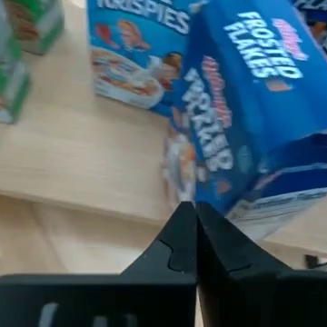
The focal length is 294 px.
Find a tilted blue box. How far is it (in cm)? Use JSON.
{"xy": [267, 118], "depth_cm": 8.1}
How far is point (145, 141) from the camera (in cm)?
21.5
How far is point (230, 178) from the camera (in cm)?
9.8
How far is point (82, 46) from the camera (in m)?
0.251
